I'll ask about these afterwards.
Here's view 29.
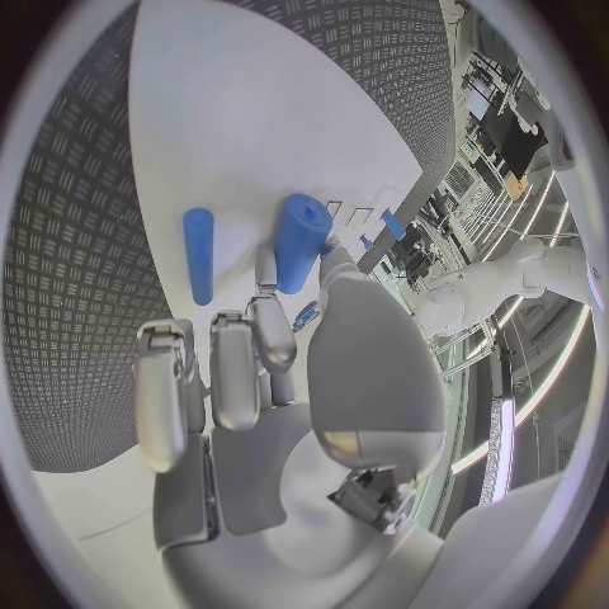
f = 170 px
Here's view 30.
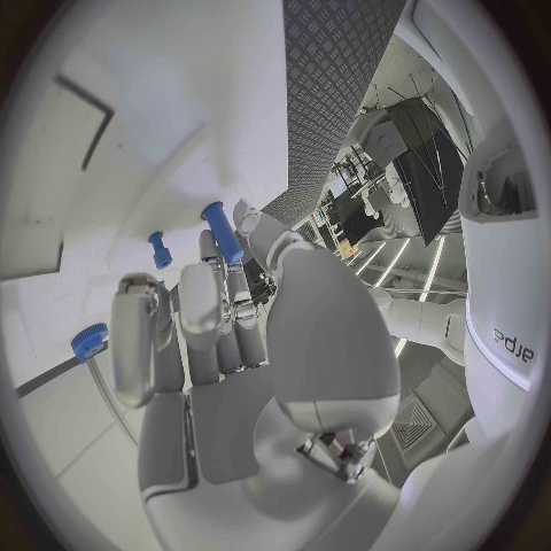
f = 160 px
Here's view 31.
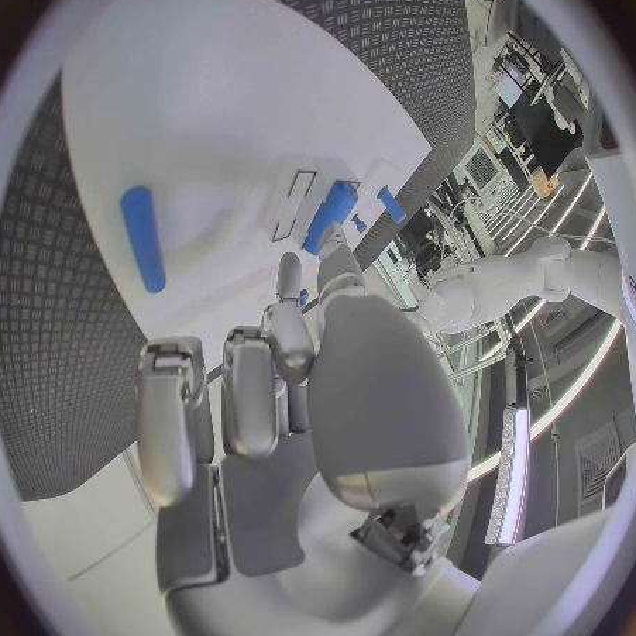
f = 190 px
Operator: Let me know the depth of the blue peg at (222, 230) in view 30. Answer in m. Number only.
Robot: 0.119
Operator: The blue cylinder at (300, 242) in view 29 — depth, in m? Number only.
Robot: 0.107
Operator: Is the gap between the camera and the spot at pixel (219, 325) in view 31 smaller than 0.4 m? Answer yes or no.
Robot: yes
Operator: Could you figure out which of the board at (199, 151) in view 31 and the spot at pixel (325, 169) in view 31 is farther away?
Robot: spot at pixel (325, 169) in view 31
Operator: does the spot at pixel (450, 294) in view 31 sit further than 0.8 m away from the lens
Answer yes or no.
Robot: no
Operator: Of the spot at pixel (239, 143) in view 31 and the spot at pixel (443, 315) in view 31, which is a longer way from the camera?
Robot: spot at pixel (443, 315) in view 31
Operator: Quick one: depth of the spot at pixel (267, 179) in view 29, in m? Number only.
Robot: 0.085
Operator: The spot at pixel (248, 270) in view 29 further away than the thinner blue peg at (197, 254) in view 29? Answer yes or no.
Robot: yes
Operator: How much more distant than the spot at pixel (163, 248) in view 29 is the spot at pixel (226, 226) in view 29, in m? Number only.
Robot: 0.021
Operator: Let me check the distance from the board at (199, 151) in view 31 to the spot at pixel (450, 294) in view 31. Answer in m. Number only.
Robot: 0.397
